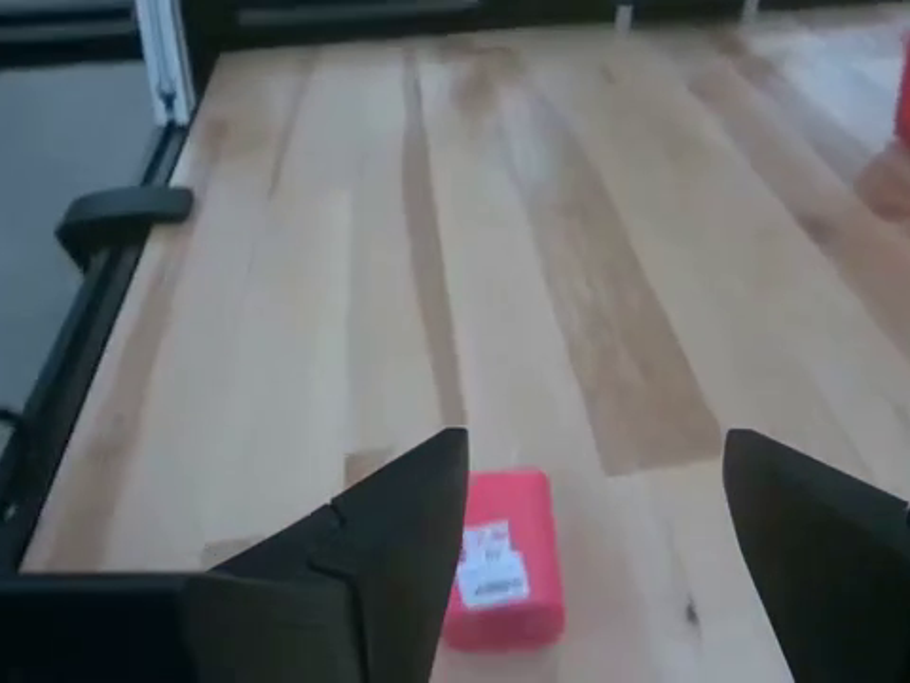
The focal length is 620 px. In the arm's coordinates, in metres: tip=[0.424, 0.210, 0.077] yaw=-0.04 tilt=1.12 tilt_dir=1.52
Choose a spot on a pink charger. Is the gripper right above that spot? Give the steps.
Pink charger: at (507, 596)
Going straight down, the gripper lands at: (572, 630)
Error right in the picture ≈ -0.018 m
Error up in the picture ≈ -0.003 m
Picture right, in the arm's axes = (cos(yaw), sin(yaw)) = (cos(-0.04), sin(-0.04)) = (0.999, -0.040)
Picture up, in the arm's axes = (-sin(yaw), cos(yaw)) = (0.040, 0.999)
Move = error right × picture right + error up × picture up = -0.018 × (0.999, -0.040) + (-0.003) × (0.040, 0.999) = (-0.018, -0.002) m
Goal = tip + move = (0.424, 0.210) + (-0.018, -0.002) = (0.406, 0.208) m
Distance to move = √((-0.018)² + (-0.002)²) = 0.018 m
Lined up (within 0.02 m)? 0.018 < 0.02, so yes
